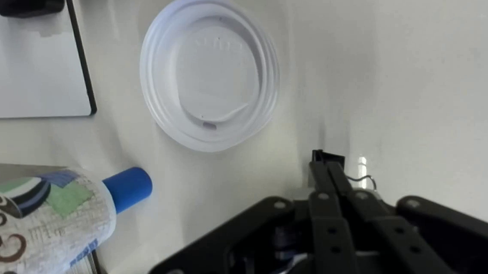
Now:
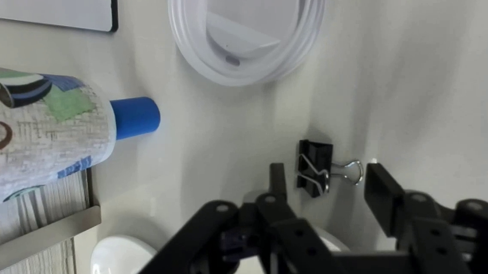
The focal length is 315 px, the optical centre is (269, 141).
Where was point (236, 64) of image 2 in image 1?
[214, 128]
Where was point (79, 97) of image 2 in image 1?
[77, 188]
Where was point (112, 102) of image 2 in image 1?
[105, 182]
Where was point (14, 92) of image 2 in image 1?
[20, 203]
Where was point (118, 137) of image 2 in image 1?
[118, 212]
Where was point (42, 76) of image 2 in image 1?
[39, 177]
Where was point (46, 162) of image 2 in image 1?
[59, 257]
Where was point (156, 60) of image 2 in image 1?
[138, 133]
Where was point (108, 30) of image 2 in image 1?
[88, 114]
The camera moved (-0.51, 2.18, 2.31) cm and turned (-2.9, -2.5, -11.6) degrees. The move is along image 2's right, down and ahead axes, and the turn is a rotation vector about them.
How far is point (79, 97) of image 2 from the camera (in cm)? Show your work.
Match in image 1: (77, 188)
Lens distortion: small
Without the rotation = (77, 188) rotated by (2.9, 2.5, 11.6) degrees = (92, 134)
Shift in y = 134 - 97 = 37 px
Pixels from centre = 134 - 141 = -7 px
Depth = (focal length * move down - pixels from centre * move ahead) / shift = (315 * 2.18 - (-7) * 2.31) / 37 = (686.7 - (-16.17)) / 37 = 702.87 / 37 = 19.0 cm
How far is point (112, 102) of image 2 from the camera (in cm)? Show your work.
Match in image 1: (105, 182)
Lens distortion: small
Without the rotation = (105, 182) rotated by (2.9, 2.5, 11.6) degrees = (119, 134)
Shift in y = 134 - 102 = 32 px
Pixels from centre = 134 - 141 = -7 px
Depth = (focal length * move down - pixels from centre * move ahead) / shift = (315 * 2.18 - (-7) * 2.31) / 32 = (686.7 - (-16.17)) / 32 = 702.87 / 32 = 22.0 cm
